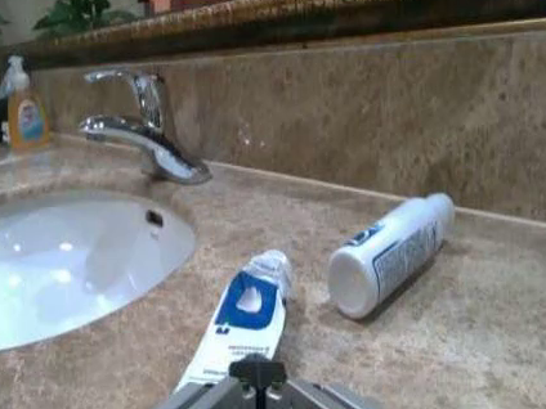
1. From this vantage point, how far off is the orange-labelled bottle at pixel (25, 106)? Use a full sentence.
The picture puts the orange-labelled bottle at pixel (25, 106) at a depth of 94.4 centimeters.
2. quick check: the marble splashback at pixel (538, 124) or the surface at (522, 324) closer to cam? Use a full sentence.
In the comparison between the marble splashback at pixel (538, 124) and the surface at (522, 324), the closer to the camera is the surface at (522, 324).
3. distance camera the white tube at pixel (389, 255)
Use a full sentence.
The camera's distance to the white tube at pixel (389, 255) comes out to 29.2 centimeters.
4. I want to know how far the surface at (375, 309) is from the camera. Use a full sentence.
Looking through the camera, the surface at (375, 309) is about 30.2 centimeters away.
